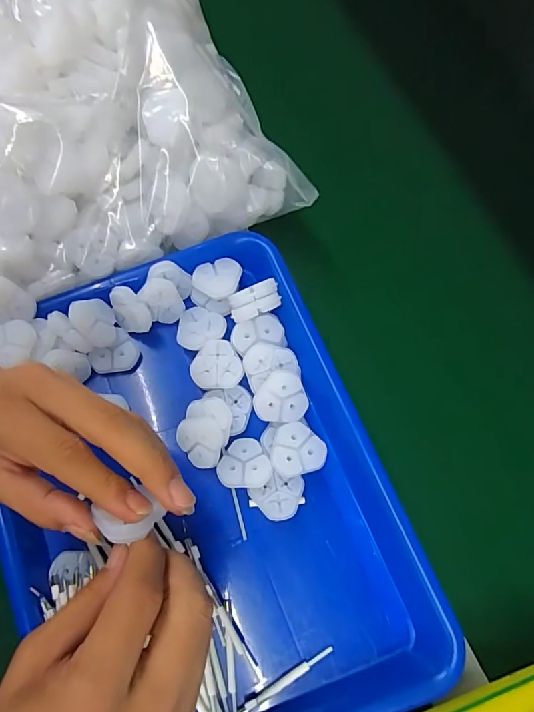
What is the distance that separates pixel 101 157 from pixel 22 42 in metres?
0.087

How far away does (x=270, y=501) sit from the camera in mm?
278

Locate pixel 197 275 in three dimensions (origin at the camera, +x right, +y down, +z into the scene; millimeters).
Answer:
(-56, -57, 328)

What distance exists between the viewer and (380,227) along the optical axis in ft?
2.725

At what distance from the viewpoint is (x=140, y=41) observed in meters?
0.320

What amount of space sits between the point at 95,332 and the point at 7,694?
0.715 ft

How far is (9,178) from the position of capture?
28.1 centimetres

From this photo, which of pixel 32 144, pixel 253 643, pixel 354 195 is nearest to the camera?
pixel 253 643

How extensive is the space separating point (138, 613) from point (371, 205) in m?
0.796

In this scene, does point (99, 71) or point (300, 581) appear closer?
point (300, 581)

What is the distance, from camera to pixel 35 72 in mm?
313

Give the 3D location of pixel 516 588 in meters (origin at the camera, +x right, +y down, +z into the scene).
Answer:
(0.373, 0.359, 0.647)

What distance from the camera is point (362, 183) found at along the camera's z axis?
82.4 centimetres

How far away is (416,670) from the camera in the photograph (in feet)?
0.798

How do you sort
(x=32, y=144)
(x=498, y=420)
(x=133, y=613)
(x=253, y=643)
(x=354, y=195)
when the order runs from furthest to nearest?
1. (x=354, y=195)
2. (x=498, y=420)
3. (x=32, y=144)
4. (x=253, y=643)
5. (x=133, y=613)

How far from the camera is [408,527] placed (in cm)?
28.2

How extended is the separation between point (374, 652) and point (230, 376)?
204 millimetres

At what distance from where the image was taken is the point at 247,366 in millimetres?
304

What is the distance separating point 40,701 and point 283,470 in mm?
184

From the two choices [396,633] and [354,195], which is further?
[354,195]

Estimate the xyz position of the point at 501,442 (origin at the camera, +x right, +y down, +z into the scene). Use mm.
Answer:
(367, 147, 710)

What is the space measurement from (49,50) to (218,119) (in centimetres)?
12.2

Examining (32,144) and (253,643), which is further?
(32,144)
